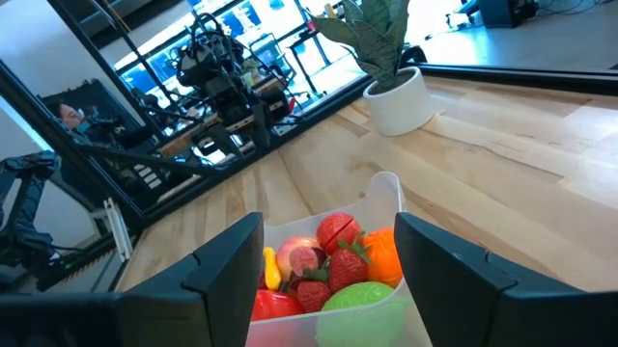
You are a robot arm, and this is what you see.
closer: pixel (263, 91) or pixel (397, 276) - Pixel (397, 276)
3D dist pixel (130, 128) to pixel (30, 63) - 244.9 cm
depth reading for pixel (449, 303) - 7.5 cm
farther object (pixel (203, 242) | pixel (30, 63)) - Pixel (30, 63)
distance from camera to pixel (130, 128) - 195.8 cm
